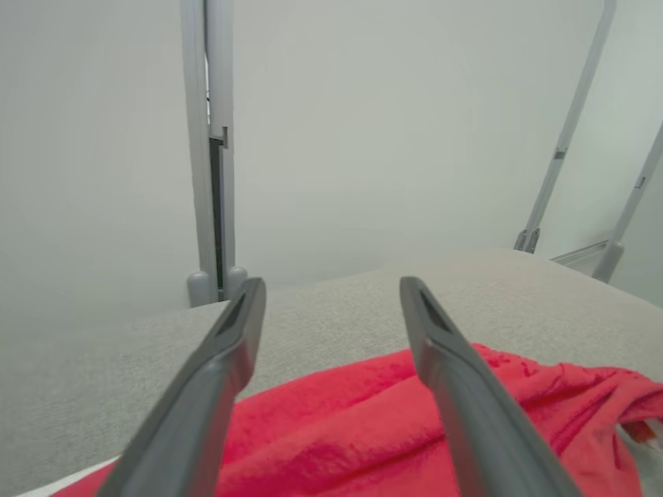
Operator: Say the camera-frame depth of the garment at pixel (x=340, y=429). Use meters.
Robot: roughly 0.178 m
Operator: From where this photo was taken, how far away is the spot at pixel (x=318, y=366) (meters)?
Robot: roughly 0.275 m
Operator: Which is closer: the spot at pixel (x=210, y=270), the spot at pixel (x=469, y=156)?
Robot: the spot at pixel (x=210, y=270)
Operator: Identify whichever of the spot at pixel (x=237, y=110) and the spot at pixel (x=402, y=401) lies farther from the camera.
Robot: the spot at pixel (x=237, y=110)
